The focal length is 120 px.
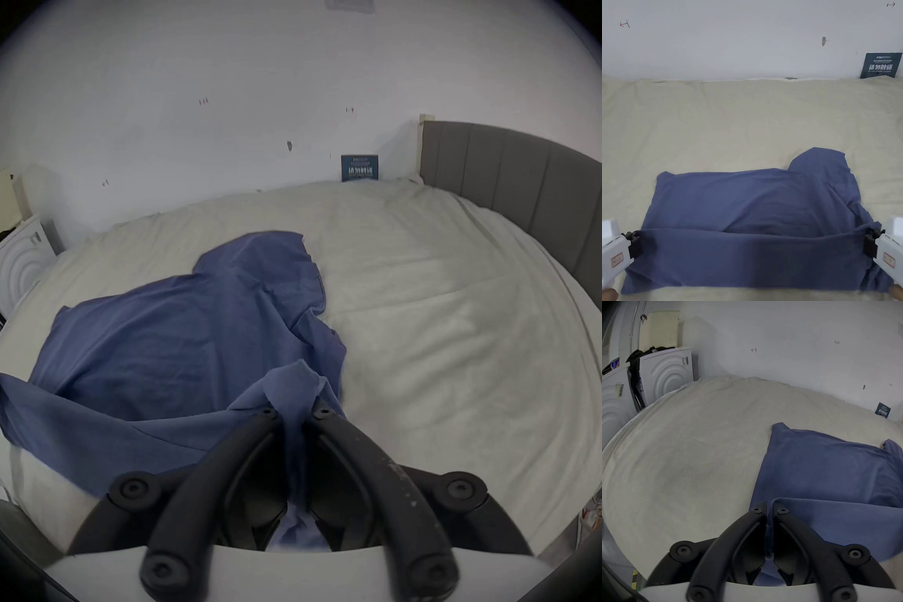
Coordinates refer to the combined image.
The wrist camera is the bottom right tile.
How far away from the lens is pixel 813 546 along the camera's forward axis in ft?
0.143

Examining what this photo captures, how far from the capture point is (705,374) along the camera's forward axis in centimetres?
86.0

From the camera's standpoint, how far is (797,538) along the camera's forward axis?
2.09 inches

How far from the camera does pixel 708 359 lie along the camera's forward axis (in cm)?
76.6

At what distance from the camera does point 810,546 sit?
0.044 metres

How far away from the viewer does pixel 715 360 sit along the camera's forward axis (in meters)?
0.778

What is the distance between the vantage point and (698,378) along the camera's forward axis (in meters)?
0.899
